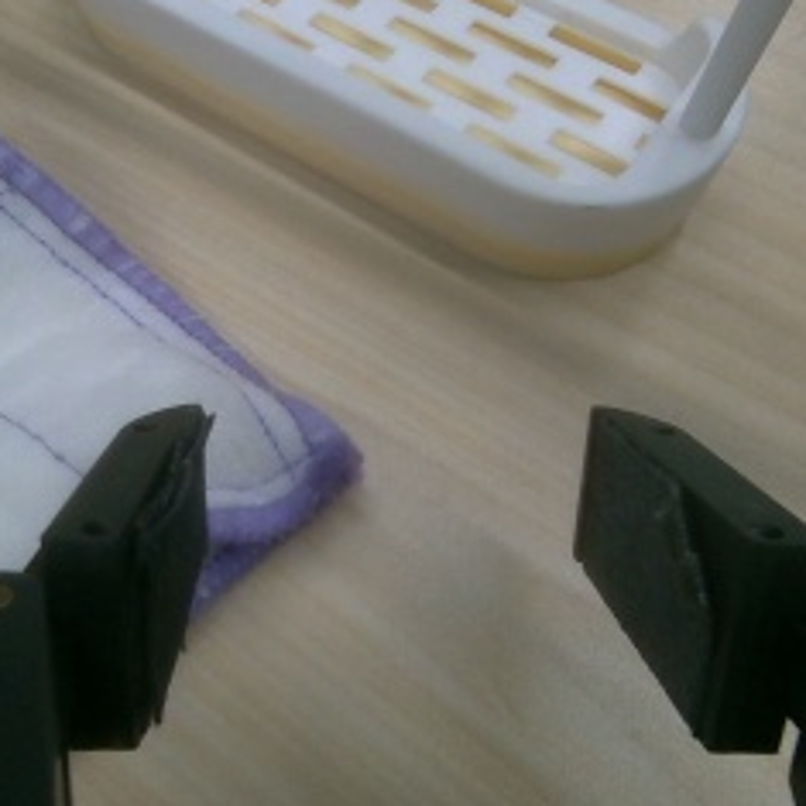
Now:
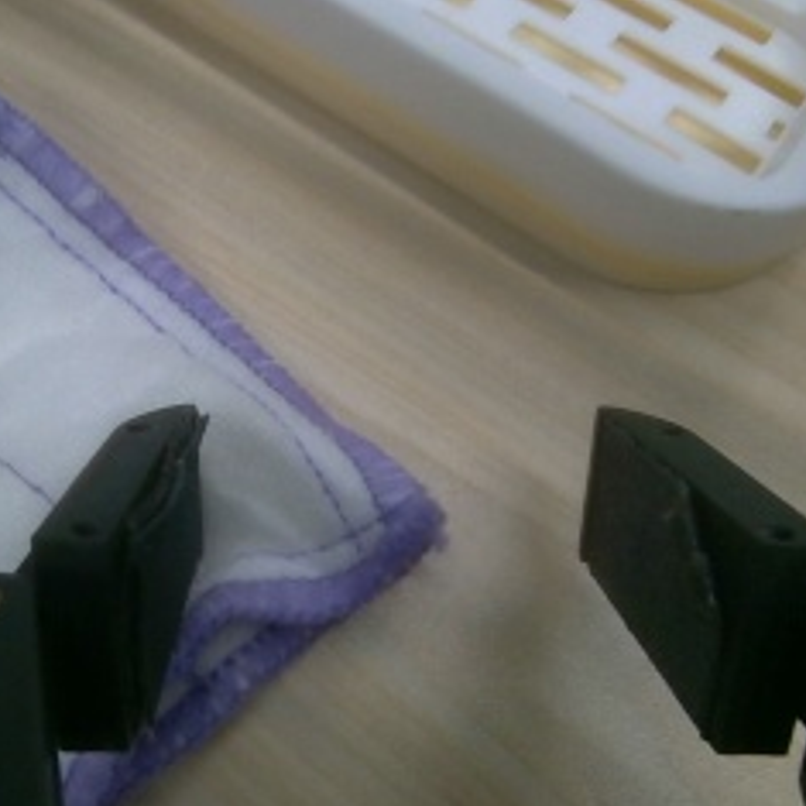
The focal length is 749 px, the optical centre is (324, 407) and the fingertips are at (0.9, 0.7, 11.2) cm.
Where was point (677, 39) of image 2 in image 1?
[561, 74]
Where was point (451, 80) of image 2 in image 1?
[366, 120]
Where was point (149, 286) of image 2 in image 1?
[131, 291]
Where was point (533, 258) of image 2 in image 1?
[449, 260]
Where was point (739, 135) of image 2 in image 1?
[610, 148]
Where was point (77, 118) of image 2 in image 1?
[77, 164]
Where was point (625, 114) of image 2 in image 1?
[516, 138]
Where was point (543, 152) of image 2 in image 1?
[440, 171]
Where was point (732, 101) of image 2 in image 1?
[606, 121]
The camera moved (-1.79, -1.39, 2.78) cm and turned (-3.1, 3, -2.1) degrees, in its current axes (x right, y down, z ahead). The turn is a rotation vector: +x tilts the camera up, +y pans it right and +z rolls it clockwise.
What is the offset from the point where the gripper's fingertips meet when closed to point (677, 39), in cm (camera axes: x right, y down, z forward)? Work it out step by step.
Same point in image 1: (561, 74)
Lens distortion: small
Without the rotation = (561, 74) rotated by (3.1, -3, 2.1) degrees = (537, 38)
Parallax in x = 537 − 677 = -140 px
Pixels from centre = 537 − 324 = 213 px
Depth = (focal length × move right − pixels from centre × move ahead) / parallax = (749 × (-1.79) − 213 × 2.78) / (-140) = (-1340.71 − 592.14) / (-140) = -1932.85 / (-140) = 13.8 cm
Right of the camera ≈ 6.6 cm
Down from the camera ≈ -6.9 cm
Offset = (right, down, depth) − fingertips = (6.6, -6.9, 13.8) − (0.9, 0.7, 11.2) = (5.7, -7.6, 2.6) cm
Between the fingers? no
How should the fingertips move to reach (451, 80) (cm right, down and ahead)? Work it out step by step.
Same point in image 1: (366, 120)
Lens distortion: small
Without the rotation = (366, 120) rotated by (3.1, -3, 2.1) degrees = (339, 74)
Parallax in x = 339 − 451 = -112 px
Pixels from centre = 339 − 324 = 15 px
Depth = (focal length × move right − pixels from centre × move ahead) / parallax = (749 × (-1.79) − 15 × 2.78) / (-112) = (-1340.71 − 41.7) / (-112) = -1382.41 / (-112) = 12.3 cm
Right of the camera = (x − centre x) × depth / focal length = (451 − 324) × 12.3 / 749 = 2.1 cm
Down from the camera = (y − centre y) × depth / focal length = (80 − 407) × 12.3 / 749 = -5.4 cm
Offset = (right, down, depth) − fingertips = (2.1, -5.4, 12.3) − (0.9, 0.7, 11.2) = (1.2, -6.1, 1.1) cm
Between the fingers? no
